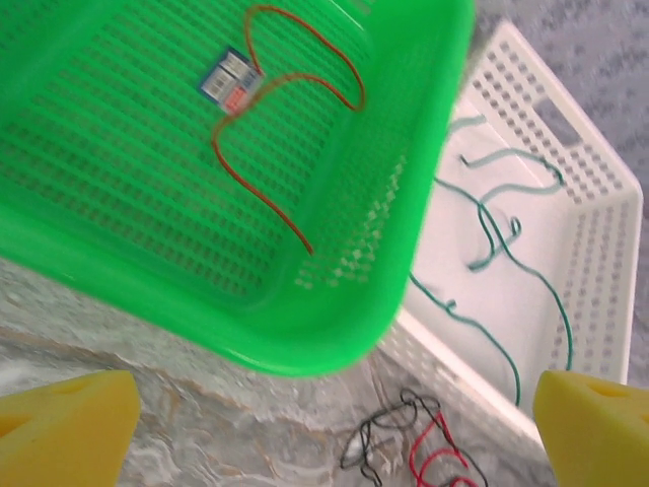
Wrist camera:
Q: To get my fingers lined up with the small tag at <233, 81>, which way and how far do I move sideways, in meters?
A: 0.076 to the left
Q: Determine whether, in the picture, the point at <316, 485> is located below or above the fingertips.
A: below
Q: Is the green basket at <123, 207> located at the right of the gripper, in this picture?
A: no
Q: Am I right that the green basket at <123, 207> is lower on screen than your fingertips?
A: no
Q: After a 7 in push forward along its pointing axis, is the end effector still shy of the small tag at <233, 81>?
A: yes
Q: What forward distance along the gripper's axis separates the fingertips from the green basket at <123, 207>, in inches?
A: 6.0
